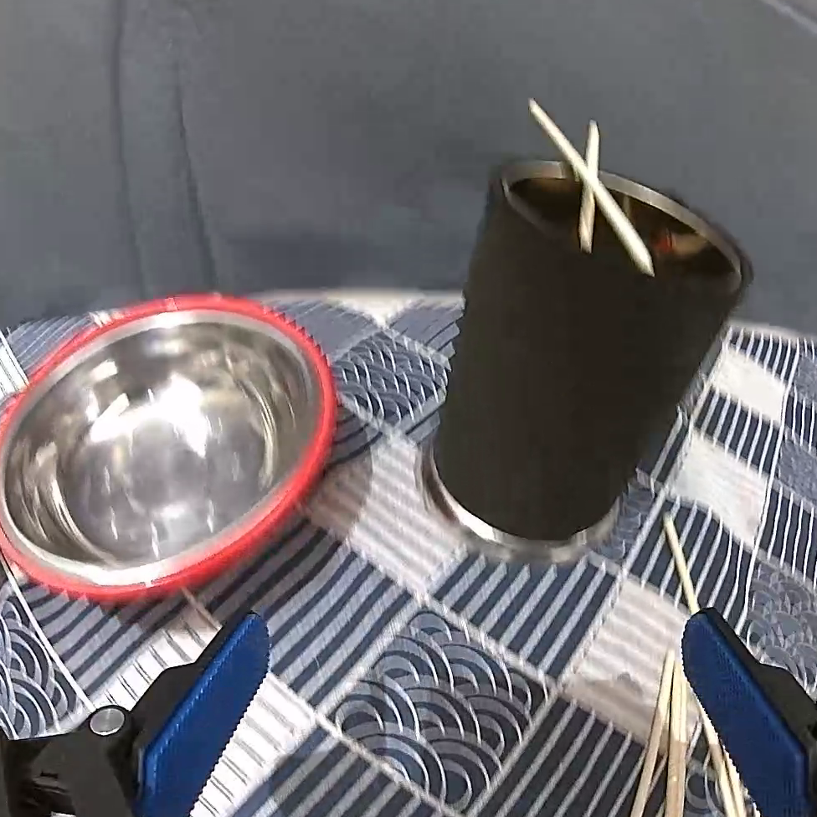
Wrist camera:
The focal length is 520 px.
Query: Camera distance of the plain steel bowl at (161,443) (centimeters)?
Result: 23.9 centimeters
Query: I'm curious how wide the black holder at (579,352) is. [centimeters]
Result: 9.2 centimeters
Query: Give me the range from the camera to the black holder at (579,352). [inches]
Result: 6.6 inches
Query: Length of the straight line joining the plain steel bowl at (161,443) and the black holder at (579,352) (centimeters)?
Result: 21.5 centimeters
